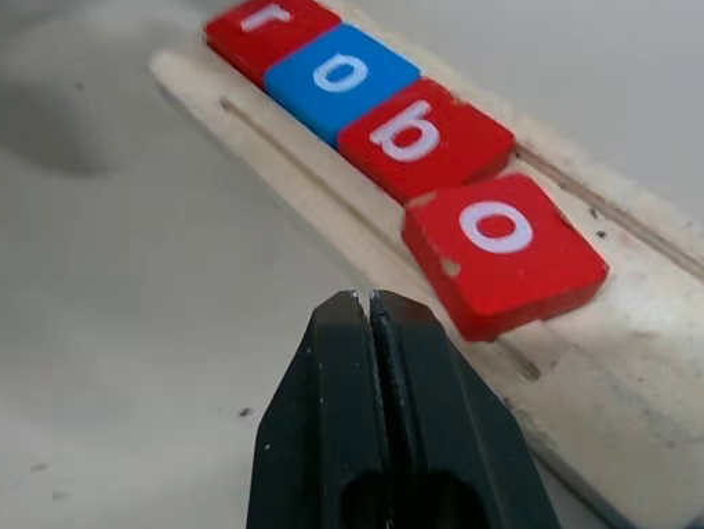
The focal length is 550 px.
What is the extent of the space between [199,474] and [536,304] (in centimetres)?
7.1

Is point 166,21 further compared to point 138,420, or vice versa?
point 166,21

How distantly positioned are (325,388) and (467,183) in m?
0.071

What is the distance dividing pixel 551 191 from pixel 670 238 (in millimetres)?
26

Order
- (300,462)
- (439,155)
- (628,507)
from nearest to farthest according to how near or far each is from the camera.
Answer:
(300,462) < (628,507) < (439,155)

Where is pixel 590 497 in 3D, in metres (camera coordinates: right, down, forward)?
(0.041, 0.040, 0.096)

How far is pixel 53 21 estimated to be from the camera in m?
0.175

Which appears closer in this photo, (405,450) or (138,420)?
(405,450)

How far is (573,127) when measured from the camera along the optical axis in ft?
0.454

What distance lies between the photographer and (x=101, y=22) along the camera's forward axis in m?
0.173

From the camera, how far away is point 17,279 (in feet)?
0.411

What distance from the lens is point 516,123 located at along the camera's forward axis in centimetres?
13.9

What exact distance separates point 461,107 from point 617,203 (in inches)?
1.64

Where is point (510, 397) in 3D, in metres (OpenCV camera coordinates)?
(0.029, 0.024, 0.103)

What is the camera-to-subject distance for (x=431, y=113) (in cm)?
13.3

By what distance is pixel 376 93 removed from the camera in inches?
5.41

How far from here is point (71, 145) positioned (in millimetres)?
147

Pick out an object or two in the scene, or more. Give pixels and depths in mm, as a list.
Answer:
- wooden tray (621, 419): 100 mm
